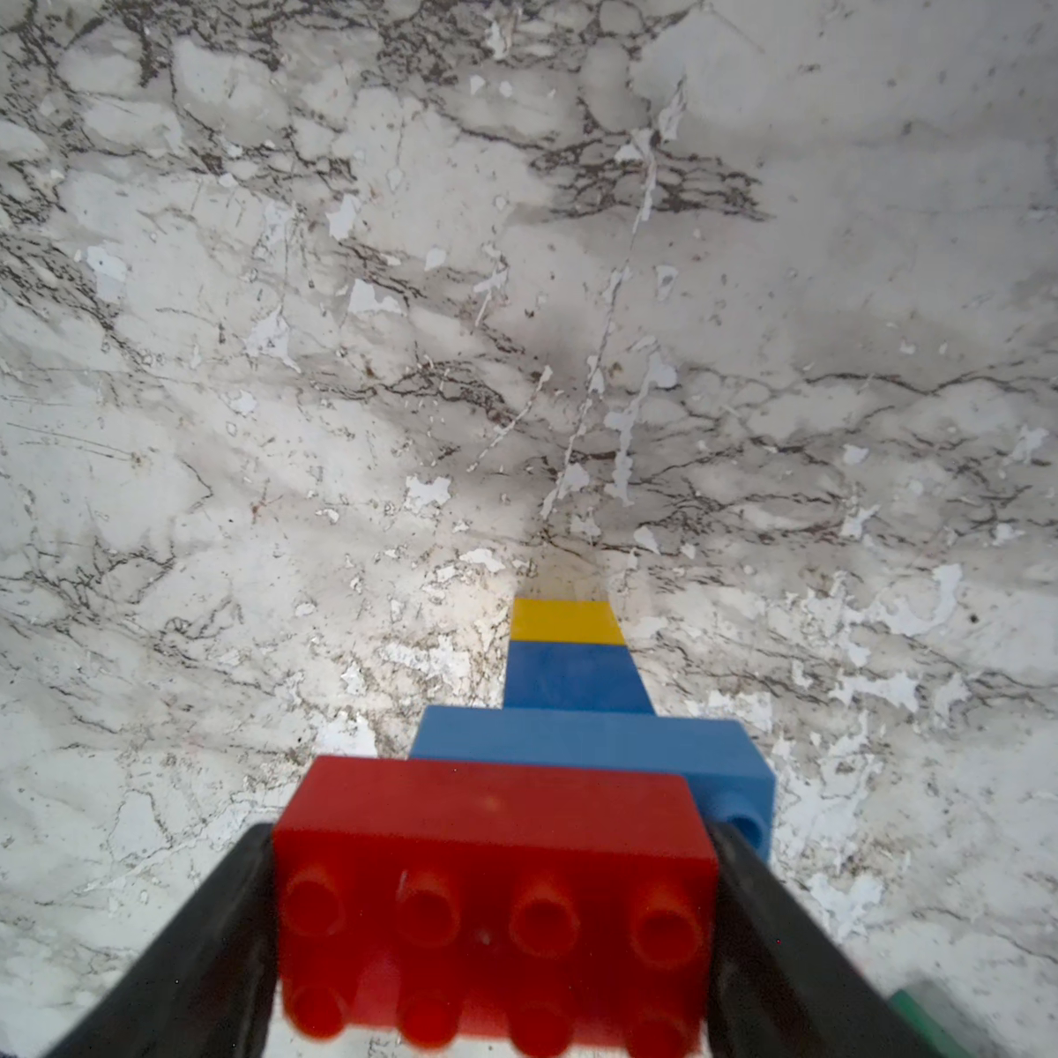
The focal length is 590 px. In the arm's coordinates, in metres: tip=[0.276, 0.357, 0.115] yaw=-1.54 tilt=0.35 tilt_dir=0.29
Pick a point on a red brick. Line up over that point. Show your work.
Red brick: at (493, 824)
Spot straight below the gripper: (476, 864)
Error right in the picture ≈ 0.003 m
Error up in the picture ≈ 0.016 m
Picture right, in the arm's axes = (cos(yaw), sin(yaw)) = (cos(-1.54), sin(-1.54)) = (0.031, -1.000)
Picture up, in the arm's axes = (-sin(yaw), cos(yaw)) = (1.000, 0.031)
Move = error right × picture right + error up × picture up = 0.003 × (0.031, -1.000) + 0.016 × (1.000, 0.031) = (0.016, -0.003) m
Goal = tip + move = (0.276, 0.357) + (0.016, -0.003) = (0.292, 0.354) m
Length of the move = √(0.016² + (-0.003)²) = 0.016 m
Lined up before the move (within 0.02 m)? 0.016 < 0.02, so yes
